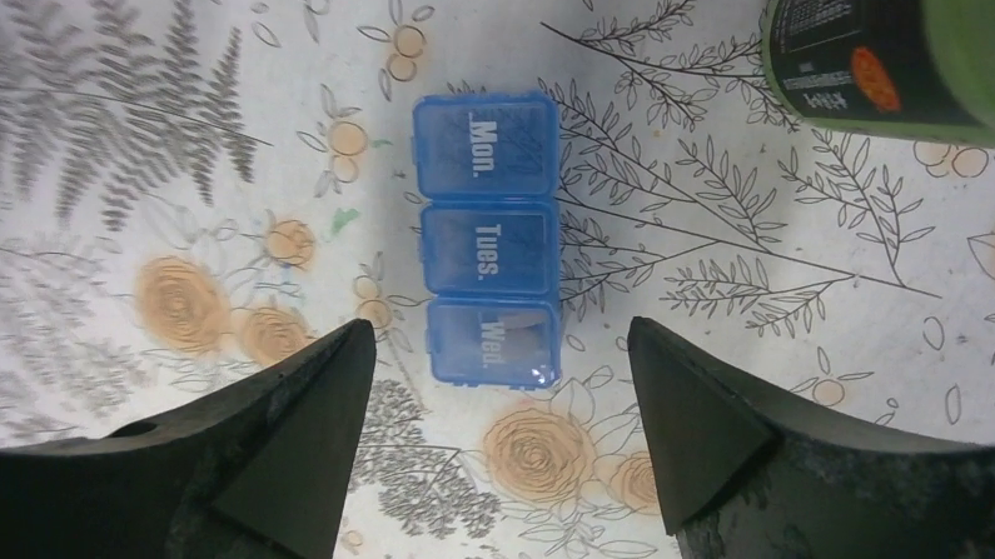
(1) Quick one: fingertip distance to the blue pill box at (484, 134) in inches? Don't use digits.
Solution: two inches
(2) Please find the distance between the green bottle and the gripper's fingertips. [inches] Don't use digits.
Solution: four inches
